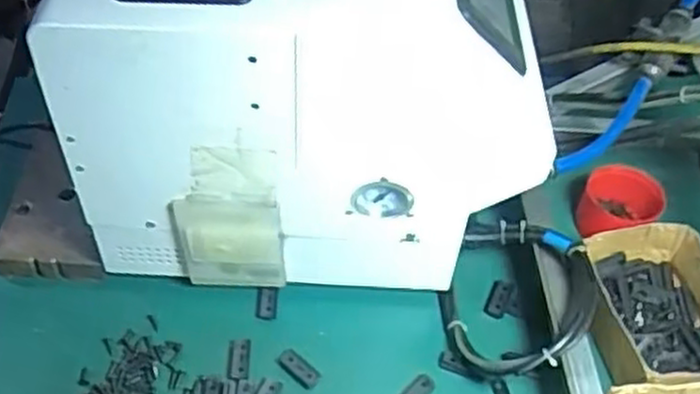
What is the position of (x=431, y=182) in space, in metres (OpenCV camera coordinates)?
(0.058, -0.011, 0.558)

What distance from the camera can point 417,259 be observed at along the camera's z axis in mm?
629

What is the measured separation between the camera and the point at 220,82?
18.80 inches

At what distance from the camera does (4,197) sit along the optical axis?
0.713 meters

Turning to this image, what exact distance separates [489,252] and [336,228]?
16.0 cm

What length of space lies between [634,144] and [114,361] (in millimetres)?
544

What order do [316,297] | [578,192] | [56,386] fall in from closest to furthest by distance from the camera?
[56,386]
[316,297]
[578,192]

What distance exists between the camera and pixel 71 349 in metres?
0.624

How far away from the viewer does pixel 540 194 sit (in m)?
0.769

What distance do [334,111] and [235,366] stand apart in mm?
238

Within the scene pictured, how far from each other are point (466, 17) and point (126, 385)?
1.265ft

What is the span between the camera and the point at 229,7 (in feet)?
1.505

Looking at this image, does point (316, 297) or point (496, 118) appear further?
point (316, 297)

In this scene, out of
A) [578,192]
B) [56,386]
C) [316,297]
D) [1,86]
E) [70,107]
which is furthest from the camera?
[1,86]

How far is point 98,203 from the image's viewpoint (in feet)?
1.905

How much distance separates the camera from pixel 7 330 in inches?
24.83

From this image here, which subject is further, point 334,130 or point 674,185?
point 674,185

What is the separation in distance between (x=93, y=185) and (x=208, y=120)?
0.124 m

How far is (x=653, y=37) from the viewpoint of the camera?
0.682m

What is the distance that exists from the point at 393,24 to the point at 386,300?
0.937 ft

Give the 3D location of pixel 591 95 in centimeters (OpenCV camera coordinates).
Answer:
(22.2, -9.5, 72.6)

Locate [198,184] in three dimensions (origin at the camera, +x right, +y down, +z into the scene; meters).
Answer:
(-0.114, -0.009, 0.558)
